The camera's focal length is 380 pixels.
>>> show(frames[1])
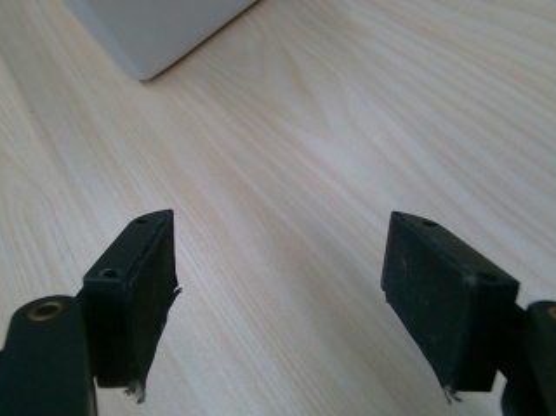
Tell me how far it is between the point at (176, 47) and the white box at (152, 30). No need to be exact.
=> 2 cm
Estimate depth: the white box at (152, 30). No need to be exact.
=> 21 cm
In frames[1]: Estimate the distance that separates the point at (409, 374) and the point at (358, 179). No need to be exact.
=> 9 cm
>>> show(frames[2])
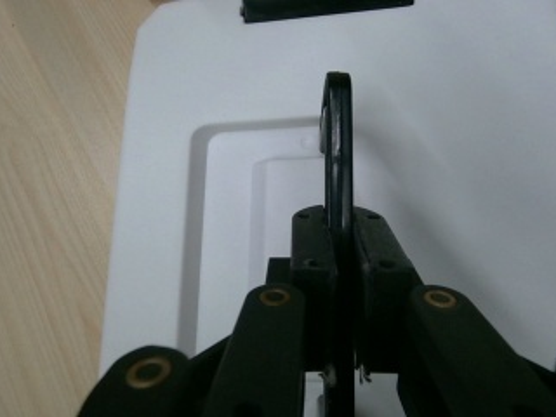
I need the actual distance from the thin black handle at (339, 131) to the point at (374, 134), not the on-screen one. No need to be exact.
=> 5 cm
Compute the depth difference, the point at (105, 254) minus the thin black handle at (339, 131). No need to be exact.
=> 10 cm
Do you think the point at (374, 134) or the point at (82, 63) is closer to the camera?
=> the point at (374, 134)
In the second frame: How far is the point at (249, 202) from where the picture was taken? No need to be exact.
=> 14 cm
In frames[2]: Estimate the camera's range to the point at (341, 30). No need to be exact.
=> 15 cm
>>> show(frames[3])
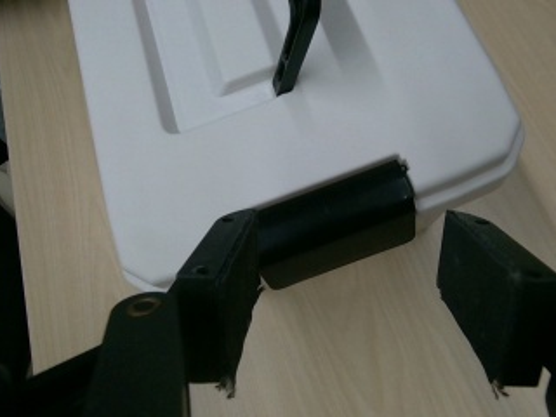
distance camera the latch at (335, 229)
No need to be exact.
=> 14 cm
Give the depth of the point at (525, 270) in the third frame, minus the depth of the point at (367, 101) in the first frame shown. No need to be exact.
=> -14 cm
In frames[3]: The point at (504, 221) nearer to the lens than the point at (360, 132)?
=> no
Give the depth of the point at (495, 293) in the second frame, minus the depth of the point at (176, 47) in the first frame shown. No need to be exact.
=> -10 cm
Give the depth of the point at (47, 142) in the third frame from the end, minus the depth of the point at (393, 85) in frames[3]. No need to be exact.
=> 8 cm
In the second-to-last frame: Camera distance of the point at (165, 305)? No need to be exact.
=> 14 cm
